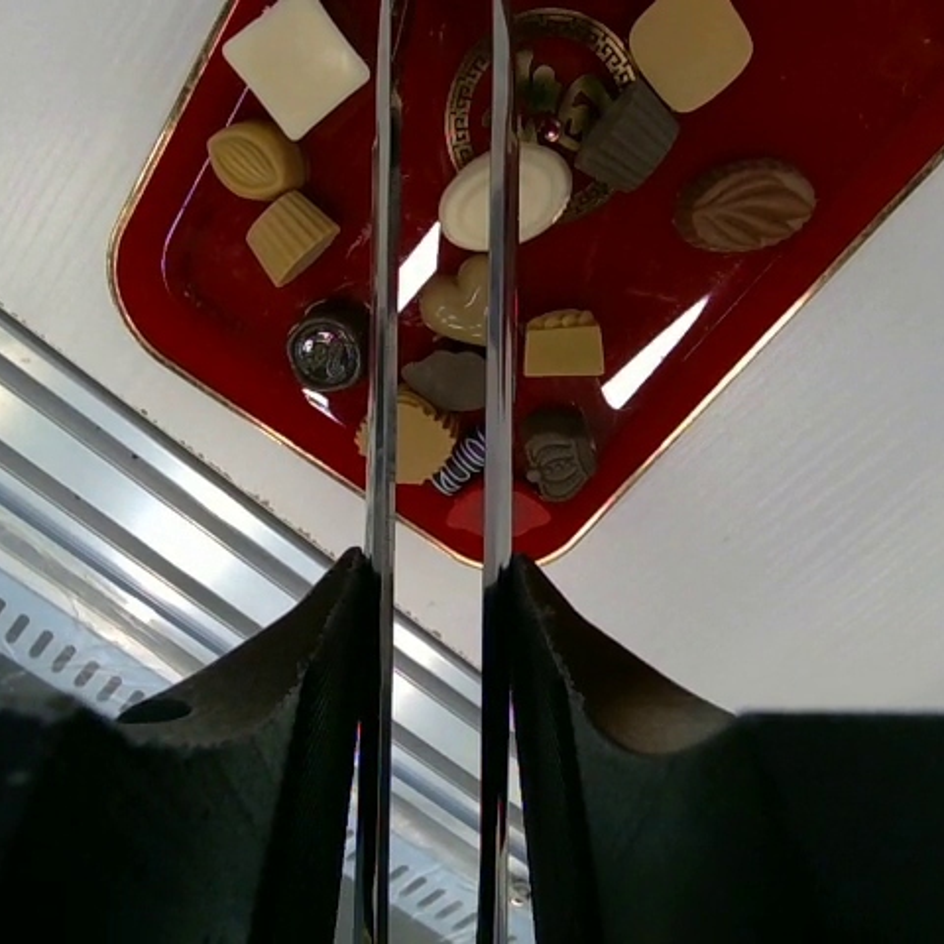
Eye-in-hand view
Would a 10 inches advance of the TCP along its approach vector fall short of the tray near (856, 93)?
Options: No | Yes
No
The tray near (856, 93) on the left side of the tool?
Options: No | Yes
No
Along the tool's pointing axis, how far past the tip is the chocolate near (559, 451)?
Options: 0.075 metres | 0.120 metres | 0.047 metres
0.075 metres
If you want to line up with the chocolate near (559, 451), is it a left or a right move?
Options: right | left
right
